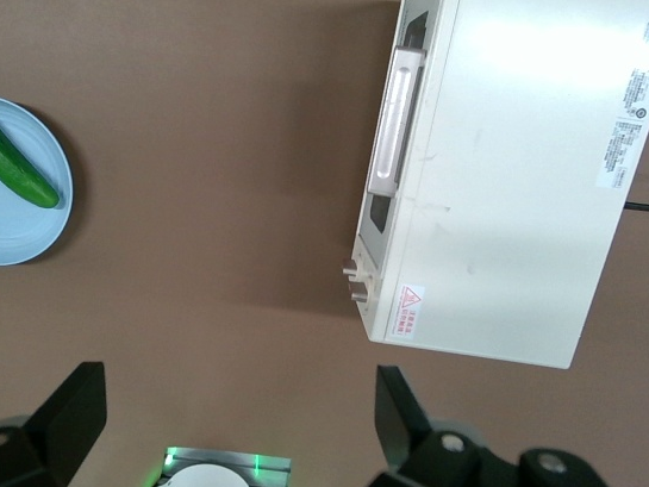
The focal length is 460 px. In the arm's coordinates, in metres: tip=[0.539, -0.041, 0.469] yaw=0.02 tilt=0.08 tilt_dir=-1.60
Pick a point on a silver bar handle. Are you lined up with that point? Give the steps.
Silver bar handle: pixel (406, 58)
Spot straight below the gripper: (273, 174)
Error right in the image ≈ 0.123 m
Error up in the image ≈ 0.127 m
Image right, in the arm's axes = (cos(yaw), sin(yaw)) = (cos(0.02), sin(0.02)) = (1.000, 0.020)
Image up, in the arm's axes = (-sin(yaw), cos(yaw)) = (-0.020, 1.000)
Move = error right * image right + error up * image up = 0.123 * (1.000, 0.020) + 0.127 * (-0.020, 1.000) = (0.120, 0.129) m
New position = tip + move = (0.539, -0.041) + (0.120, 0.129) = (0.659, 0.088) m
Length of the move = sqrt(0.120^2 + 0.129^2) = 0.176 m
Lined up (within 0.02 m)? 0.176 >= 0.02, so no
